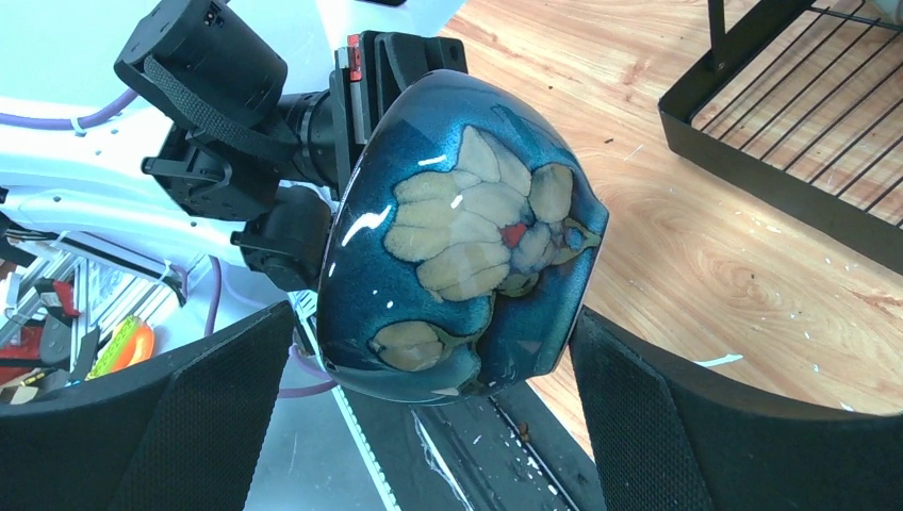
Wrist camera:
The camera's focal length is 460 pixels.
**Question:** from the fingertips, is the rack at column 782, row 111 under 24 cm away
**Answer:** nope

